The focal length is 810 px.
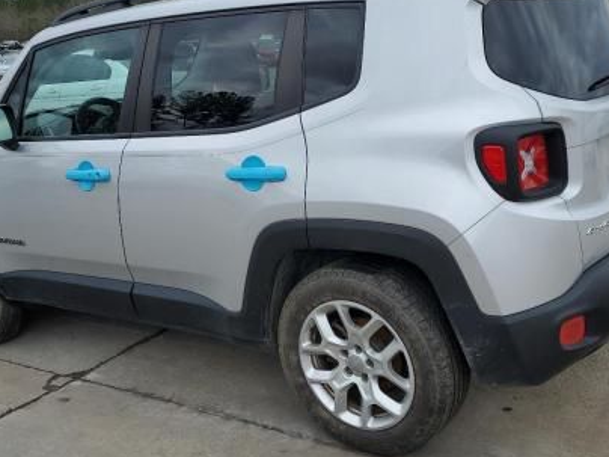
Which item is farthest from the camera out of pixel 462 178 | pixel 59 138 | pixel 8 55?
pixel 8 55

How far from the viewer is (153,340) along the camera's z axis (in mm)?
4523

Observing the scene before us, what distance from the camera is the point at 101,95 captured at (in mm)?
3757

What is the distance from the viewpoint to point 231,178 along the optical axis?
10.5 ft

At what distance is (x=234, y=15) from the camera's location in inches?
132

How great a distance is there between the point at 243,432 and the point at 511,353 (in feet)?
4.12

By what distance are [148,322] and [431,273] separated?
153 centimetres

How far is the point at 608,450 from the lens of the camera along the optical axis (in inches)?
123

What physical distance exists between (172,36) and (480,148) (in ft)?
5.05

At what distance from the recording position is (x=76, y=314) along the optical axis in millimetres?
4981

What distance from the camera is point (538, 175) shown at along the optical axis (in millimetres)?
2740

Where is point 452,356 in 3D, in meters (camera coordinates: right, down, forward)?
(0.53, 0.46, 2.92)

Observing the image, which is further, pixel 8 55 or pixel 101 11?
pixel 8 55

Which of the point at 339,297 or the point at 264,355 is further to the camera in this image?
the point at 264,355

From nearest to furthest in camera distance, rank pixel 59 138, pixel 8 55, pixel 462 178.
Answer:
pixel 462 178 < pixel 59 138 < pixel 8 55

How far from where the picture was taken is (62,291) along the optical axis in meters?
4.01

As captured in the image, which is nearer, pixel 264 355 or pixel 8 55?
pixel 264 355

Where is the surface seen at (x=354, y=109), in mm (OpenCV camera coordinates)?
(183, -432, 2946)

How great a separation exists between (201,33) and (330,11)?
64cm

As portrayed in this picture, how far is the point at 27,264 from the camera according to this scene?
414cm

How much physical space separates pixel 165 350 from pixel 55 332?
30.9 inches

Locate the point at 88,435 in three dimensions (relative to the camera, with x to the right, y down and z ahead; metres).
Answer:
(-0.92, 0.88, 3.49)

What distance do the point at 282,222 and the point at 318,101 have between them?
18.6 inches
